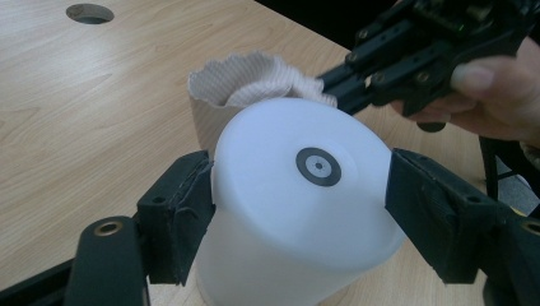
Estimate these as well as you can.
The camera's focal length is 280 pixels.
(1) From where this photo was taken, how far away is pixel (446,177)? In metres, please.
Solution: about 0.071 metres
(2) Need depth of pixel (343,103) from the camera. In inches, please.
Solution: about 6.6 inches
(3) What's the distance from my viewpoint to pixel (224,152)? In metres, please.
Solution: about 0.089 metres
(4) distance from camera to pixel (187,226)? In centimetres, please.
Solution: about 7.1 centimetres
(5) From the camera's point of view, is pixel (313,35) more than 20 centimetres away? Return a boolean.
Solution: true
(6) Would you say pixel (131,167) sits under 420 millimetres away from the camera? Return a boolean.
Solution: true
